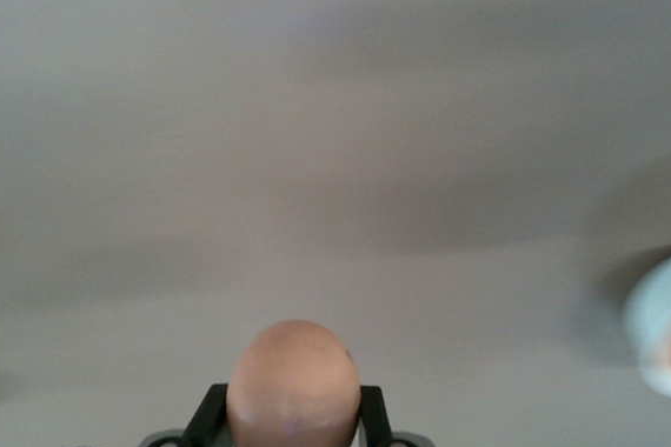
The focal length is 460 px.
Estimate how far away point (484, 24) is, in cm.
23.6
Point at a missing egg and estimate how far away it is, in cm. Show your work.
Location: (294, 399)
Opposite edges: (227, 389), (357, 413)
Apparent size = √((357 − 227)² + (413 − 389)²) = 132 px
True size ≈ 4.1 cm
Distance from the camera = focal length × true size ÷ apparent size = 460 × 4.1 ÷ 132 = 14.3 cm
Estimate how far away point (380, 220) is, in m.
0.30
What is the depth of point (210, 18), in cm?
23.3
